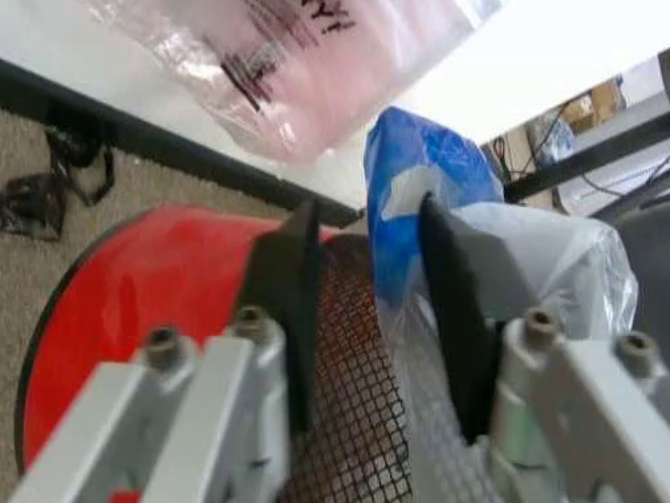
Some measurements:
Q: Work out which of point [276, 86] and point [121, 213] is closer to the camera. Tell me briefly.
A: Point [276, 86] is the nearer one.
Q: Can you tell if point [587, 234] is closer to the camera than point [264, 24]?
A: Yes
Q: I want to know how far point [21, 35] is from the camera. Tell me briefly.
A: Roughly 34.4 cm from the viewpoint.
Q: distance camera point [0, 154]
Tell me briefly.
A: That's 39.1 cm.
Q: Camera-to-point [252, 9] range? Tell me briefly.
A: Depth: 28.8 cm.
